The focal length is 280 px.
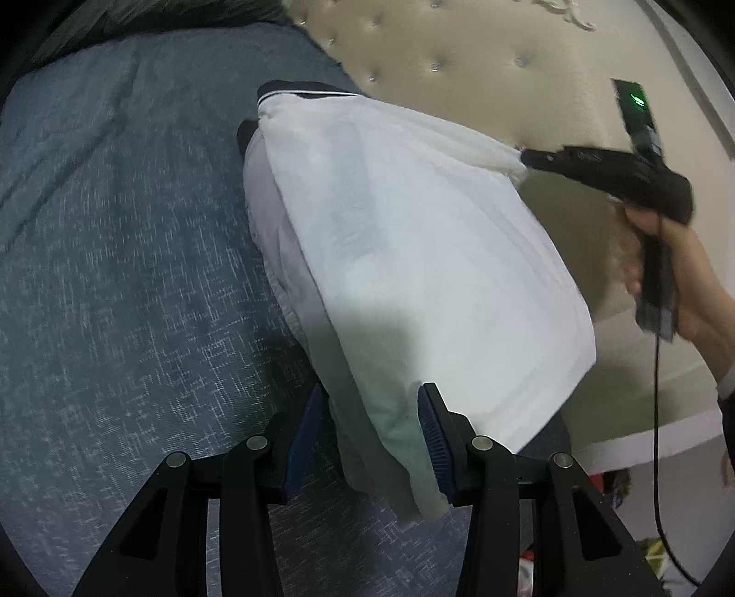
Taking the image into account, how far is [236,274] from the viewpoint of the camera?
212 mm

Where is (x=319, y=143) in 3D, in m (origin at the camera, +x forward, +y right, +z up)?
(0.167, -0.035, 0.116)

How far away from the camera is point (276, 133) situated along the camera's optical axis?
17.4 cm

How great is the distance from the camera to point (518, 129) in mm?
279

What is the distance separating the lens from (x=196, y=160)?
0.759 ft

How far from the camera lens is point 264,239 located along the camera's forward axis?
7.46 inches

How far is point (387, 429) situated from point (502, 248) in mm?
145

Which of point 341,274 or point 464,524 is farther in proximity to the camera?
point 464,524

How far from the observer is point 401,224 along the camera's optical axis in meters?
0.155

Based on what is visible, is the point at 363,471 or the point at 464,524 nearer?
the point at 363,471

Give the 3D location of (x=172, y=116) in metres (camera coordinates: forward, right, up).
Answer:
(0.230, -0.255, 0.254)

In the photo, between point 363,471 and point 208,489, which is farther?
point 363,471

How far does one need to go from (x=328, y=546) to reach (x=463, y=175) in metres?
0.313

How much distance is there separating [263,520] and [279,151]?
0.676 feet

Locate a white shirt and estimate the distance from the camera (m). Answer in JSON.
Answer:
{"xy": [414, 239], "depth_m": 0.154}

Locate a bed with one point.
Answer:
[115, 276]

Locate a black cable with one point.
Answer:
(656, 413)

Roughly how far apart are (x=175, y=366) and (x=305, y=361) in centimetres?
10.1

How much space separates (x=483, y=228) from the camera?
7.21 inches

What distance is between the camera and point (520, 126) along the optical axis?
10.86 inches
